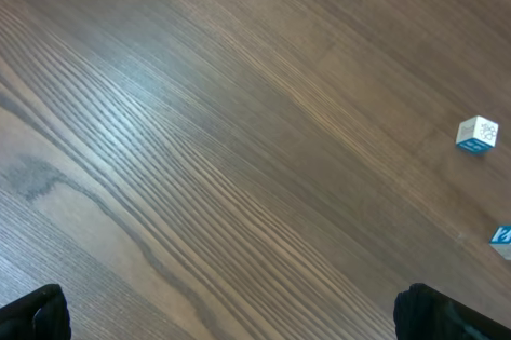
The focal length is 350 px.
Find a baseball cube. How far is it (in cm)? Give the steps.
Position in the image: (478, 131)
Opposite edges: (471, 152), (483, 117)
Size in pixels = sqrt((483 - 471)^2 + (152 - 117)^2) = 37 px
Real size ≈ 4.4 cm
Depth = focal length * real size / size in pixels = 350 * 4.4 / 37 = 41.6 cm
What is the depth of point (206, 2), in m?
0.42
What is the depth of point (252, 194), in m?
0.39
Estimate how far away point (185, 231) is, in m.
0.37
